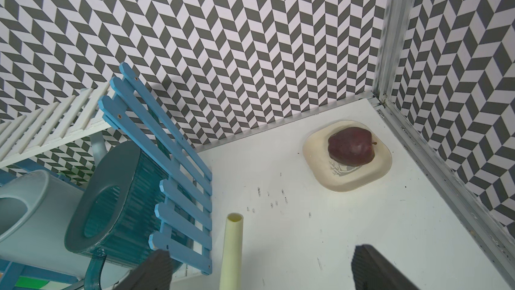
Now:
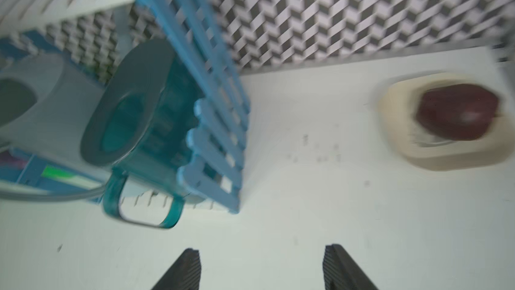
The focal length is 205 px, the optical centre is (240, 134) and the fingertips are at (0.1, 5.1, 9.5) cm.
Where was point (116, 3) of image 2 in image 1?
[97, 131]
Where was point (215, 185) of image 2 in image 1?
[186, 248]
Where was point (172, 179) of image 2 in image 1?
[147, 252]
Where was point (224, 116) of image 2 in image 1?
[187, 188]
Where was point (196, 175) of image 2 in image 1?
[165, 240]
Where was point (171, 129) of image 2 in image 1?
[142, 207]
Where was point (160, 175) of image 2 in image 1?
[136, 255]
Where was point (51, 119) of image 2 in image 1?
[38, 224]
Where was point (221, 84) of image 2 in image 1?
[181, 164]
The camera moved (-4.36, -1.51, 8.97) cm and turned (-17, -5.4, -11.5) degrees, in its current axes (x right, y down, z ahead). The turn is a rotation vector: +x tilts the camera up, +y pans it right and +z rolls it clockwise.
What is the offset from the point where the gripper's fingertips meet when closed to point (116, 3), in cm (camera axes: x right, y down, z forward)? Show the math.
Match in image 1: (97, 131)
Lens distortion: small, but non-square pixels can throw off triangulation
Estimated depth ~ 16.3 cm
Right of the camera ~ -9.9 cm
Down from the camera ~ -9.8 cm
From the fingertips = (right, down, depth) - fingertips = (-9.9, -9.8, 16.3) - (0.1, 5.1, 9.5) = (-10.0, -14.9, 6.8) cm
Between the fingers? no
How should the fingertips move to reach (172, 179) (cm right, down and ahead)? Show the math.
Match in image 1: (147, 252)
Lens distortion: small, but non-square pixels can throw off triangulation
Estimated depth ~ 25.9 cm
Right of the camera ~ -8.6 cm
Down from the camera ~ 5.3 cm
From the fingertips = (right, down, depth) - fingertips = (-8.6, 5.3, 25.9) - (0.1, 5.1, 9.5) = (-8.7, 0.2, 16.4) cm
Between the fingers? no
